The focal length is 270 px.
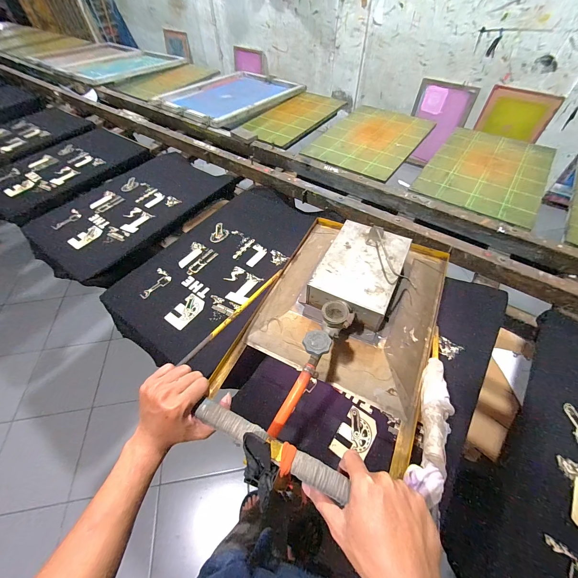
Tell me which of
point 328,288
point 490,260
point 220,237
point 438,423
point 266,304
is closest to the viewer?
point 438,423

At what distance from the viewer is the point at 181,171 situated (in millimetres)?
1220

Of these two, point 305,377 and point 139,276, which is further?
point 139,276

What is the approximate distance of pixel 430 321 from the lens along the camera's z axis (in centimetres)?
58.7

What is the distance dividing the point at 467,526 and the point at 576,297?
0.584m

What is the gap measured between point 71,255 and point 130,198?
293 millimetres

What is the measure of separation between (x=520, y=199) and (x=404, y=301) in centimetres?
76.7

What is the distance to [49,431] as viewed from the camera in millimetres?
1417

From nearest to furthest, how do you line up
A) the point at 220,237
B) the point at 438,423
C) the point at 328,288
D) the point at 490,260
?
the point at 438,423, the point at 328,288, the point at 490,260, the point at 220,237

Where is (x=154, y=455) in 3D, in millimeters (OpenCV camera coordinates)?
(-177, 219, 354)

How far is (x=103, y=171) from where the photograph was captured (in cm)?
111.9

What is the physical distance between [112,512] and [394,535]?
1.052 feet

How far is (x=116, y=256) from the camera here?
864 millimetres

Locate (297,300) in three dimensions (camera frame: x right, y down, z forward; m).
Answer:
(0.019, 0.024, 0.571)

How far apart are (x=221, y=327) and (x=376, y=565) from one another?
0.376 meters

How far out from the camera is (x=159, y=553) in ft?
3.667

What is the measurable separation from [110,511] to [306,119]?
1611 mm

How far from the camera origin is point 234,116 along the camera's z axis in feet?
4.127

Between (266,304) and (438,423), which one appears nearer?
(438,423)

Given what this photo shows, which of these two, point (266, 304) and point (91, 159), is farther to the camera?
point (91, 159)

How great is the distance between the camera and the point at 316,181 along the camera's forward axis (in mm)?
1063

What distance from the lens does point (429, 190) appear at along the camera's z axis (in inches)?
38.39

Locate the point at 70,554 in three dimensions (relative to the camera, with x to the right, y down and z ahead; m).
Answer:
(-0.244, 0.296, 0.301)
